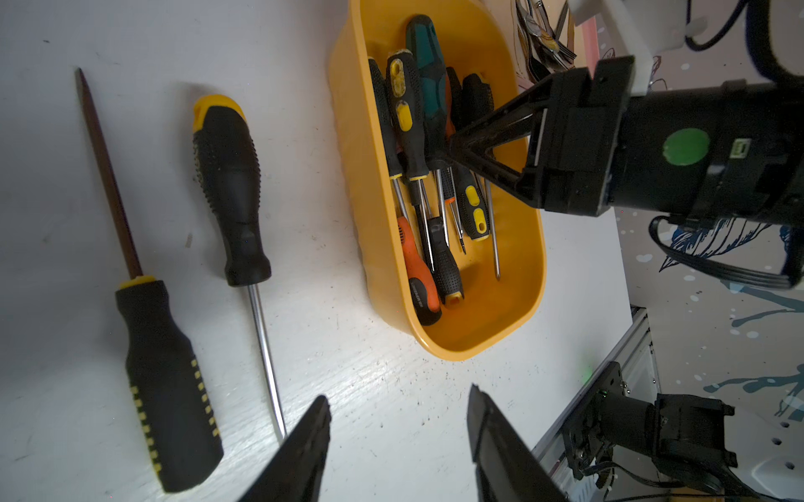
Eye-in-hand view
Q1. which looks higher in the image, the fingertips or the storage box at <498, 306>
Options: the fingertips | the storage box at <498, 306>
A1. the storage box at <498, 306>

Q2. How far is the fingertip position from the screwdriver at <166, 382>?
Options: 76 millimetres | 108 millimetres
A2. 108 millimetres

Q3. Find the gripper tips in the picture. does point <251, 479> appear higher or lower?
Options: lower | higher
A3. lower

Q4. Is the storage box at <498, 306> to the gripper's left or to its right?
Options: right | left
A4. right

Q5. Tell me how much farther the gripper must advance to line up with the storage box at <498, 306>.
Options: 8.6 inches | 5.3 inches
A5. 5.3 inches

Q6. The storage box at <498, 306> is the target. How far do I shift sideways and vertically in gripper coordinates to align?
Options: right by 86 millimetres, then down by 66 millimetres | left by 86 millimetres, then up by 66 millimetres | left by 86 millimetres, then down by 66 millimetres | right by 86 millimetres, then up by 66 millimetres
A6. right by 86 millimetres, then down by 66 millimetres

